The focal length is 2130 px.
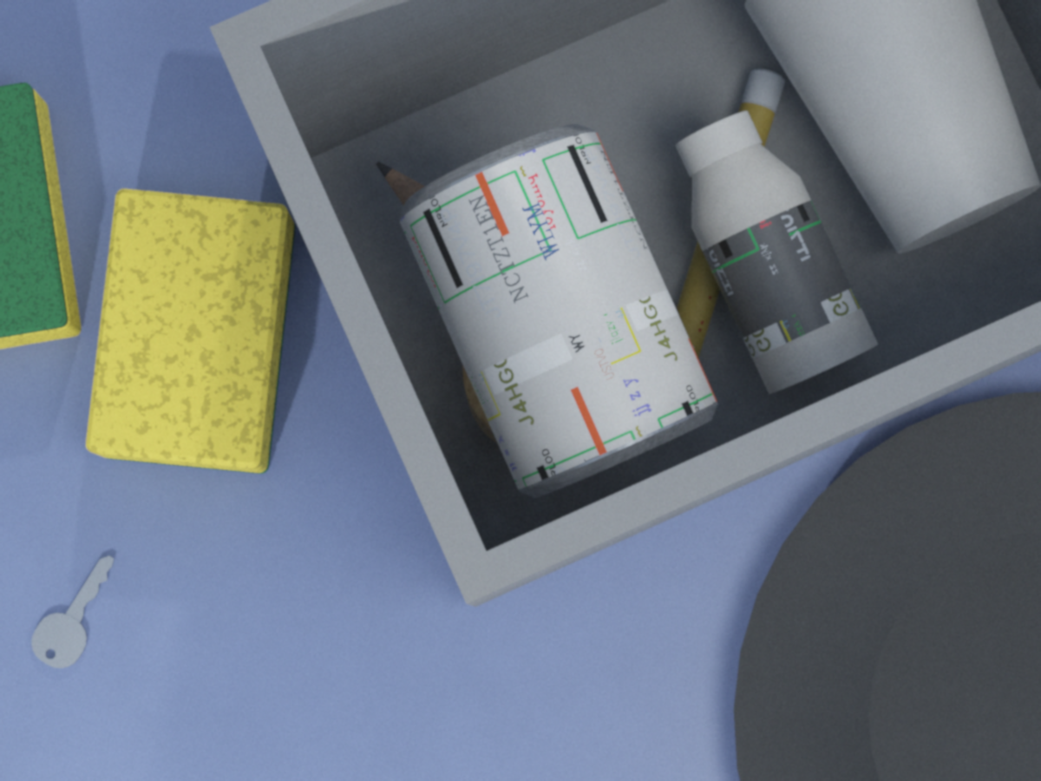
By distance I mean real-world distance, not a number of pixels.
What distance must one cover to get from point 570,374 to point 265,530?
0.620 feet

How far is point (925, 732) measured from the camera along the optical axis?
0.82 m

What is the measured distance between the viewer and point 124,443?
2.624ft

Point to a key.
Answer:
(69, 625)

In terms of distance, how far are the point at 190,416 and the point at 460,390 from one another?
106 mm

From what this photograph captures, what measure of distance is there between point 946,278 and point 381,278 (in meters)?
0.22

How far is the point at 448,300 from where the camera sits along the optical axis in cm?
71.4

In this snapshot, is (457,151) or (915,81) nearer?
(915,81)

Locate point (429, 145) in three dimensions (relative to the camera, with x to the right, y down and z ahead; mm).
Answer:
(-36, -97, 844)

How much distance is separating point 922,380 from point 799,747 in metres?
0.20

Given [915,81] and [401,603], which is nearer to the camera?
[915,81]

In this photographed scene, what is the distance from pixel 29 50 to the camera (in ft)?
2.79

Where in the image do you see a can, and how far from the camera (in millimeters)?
(557, 308), 694 millimeters

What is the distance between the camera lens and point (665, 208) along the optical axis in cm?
84.2

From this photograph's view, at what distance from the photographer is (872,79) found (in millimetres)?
775

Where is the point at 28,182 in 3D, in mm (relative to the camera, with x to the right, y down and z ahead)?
(-188, -79, 813)

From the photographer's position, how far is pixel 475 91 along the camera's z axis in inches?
33.33

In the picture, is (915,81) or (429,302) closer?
(915,81)

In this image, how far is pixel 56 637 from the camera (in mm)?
823
